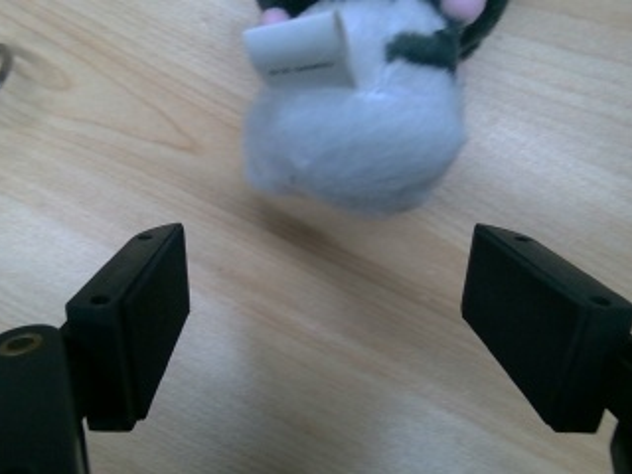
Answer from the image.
Give me the depth of the toy @ x=362, y=117. Answer in inches. Roughly 3.4 inches
Give me the depth of the surface at x=40, y=273. Answer in inches. Roughly 5.4 inches
Give me the depth of the surface at x=64, y=64. Answer in inches. Roughly 5.5 inches
Give me the depth of the surface at x=32, y=135. Answer in inches. Roughly 5.4 inches
Give me the depth of the surface at x=617, y=336. Answer in inches. Roughly 2.7 inches
